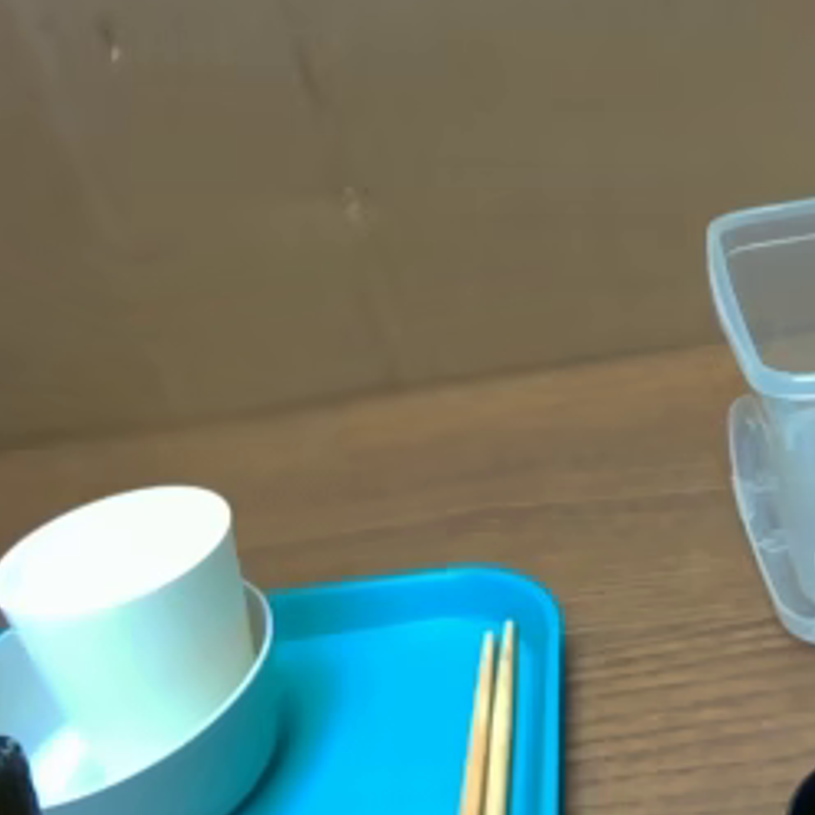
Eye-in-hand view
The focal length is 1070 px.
the cup breadth (metres): 0.068
